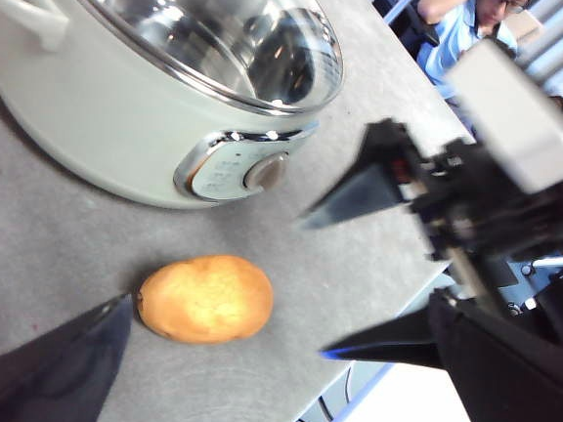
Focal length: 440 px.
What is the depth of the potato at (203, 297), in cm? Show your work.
Real size ≈ 5.8 cm
Edge pixels: (201, 256), (206, 343)
Apparent size = √((206 − 201)² + (343 − 256)²) = 87 px
Depth = focal length × real size ÷ apparent size = 440 × 5.8 ÷ 87 = 29.3 cm
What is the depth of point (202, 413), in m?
0.30
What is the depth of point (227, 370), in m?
0.32
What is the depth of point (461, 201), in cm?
22.7
